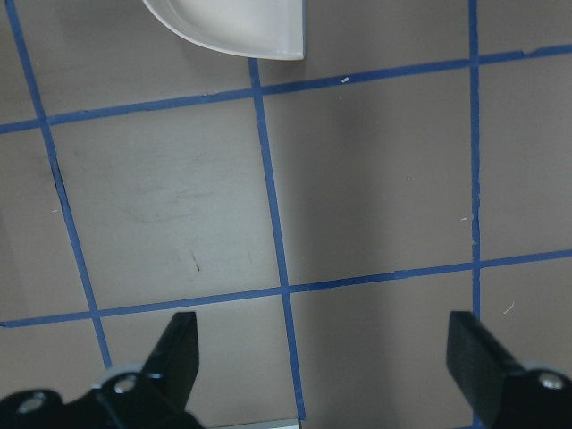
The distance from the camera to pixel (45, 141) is 46.5cm.
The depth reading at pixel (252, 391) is 55.7cm.
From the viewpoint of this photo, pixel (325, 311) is 52.9cm away.
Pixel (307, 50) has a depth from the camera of 44.6cm.
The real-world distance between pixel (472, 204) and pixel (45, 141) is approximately 49.5cm.
